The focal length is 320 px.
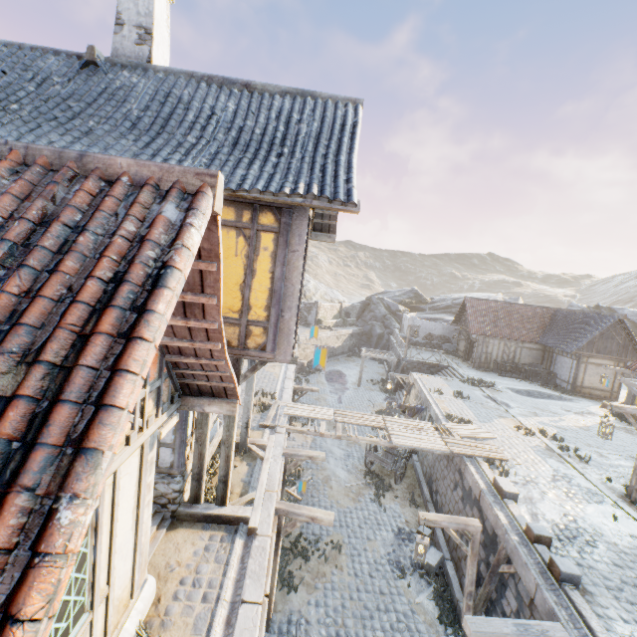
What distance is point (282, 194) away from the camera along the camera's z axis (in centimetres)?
552

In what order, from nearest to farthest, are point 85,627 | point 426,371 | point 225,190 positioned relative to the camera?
point 85,627 < point 225,190 < point 426,371

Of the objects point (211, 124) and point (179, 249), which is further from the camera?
point (211, 124)

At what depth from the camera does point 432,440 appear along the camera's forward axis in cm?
1198

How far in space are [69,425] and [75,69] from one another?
9076 millimetres

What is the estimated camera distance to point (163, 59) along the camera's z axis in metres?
8.03

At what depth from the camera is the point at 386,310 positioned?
44.4m

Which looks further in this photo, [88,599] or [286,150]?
[286,150]

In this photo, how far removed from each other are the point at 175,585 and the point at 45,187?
6.58 meters

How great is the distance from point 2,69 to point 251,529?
435 inches

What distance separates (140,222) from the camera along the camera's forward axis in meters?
2.37

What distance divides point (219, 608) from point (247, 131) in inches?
346

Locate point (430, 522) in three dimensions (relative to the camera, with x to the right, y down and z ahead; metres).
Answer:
(2.88, 5.23, 8.18)

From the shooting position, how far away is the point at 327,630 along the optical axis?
27.2ft

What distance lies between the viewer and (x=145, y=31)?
7.45 metres

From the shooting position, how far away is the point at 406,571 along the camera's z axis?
1034cm

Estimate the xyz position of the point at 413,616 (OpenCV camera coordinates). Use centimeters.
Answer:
(266, 836, 893)

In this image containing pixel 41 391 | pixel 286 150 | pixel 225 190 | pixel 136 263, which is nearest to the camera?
pixel 41 391

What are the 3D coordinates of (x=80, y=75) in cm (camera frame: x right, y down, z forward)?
(-523, -534, 699)

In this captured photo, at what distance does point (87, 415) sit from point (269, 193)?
15.5 ft

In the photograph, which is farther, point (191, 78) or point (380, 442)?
point (380, 442)

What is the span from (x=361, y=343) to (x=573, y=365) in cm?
2287

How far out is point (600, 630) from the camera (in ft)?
18.6
